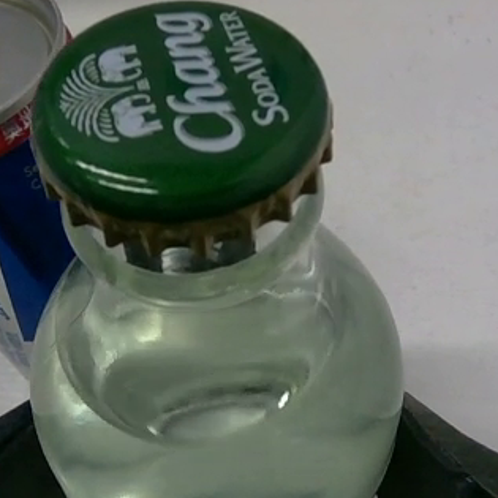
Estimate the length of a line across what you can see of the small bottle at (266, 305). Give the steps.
True size ~ 5.7 cm
Opposite edges: (48, 305), (386, 305)
Size in the image = 386 - 48 = 338 px
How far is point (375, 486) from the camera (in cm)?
9.2
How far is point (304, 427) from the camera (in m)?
0.094
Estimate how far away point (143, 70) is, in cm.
7.3
